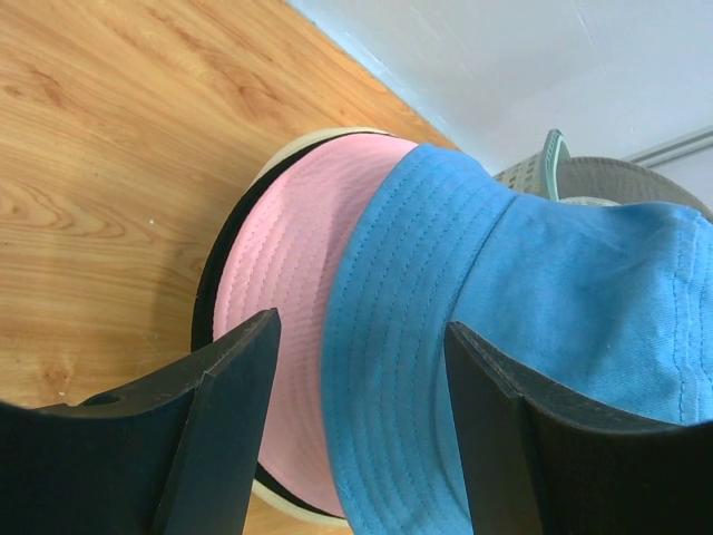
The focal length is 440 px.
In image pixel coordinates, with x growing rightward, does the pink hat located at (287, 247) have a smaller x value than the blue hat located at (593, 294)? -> yes
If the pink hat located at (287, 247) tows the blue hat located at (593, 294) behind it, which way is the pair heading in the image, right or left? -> left
